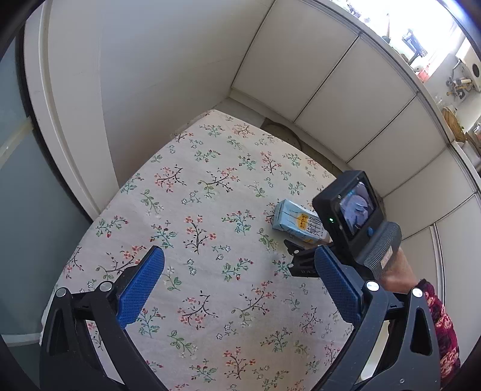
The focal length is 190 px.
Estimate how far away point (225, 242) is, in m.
0.28
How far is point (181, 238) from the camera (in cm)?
25.8
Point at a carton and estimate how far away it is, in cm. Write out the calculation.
Location: (296, 223)
Opposite edges: (296, 237), (307, 209)
Span in the image = √((307 − 296)² + (237 − 209)²) = 30 px
Physical span ≈ 5.4 cm
Distance = focal length × physical span / span in the image = 190 × 5.4 / 30 = 34.2 cm
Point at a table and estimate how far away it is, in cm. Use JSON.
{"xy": [210, 180], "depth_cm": 32.6}
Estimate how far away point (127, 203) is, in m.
0.25
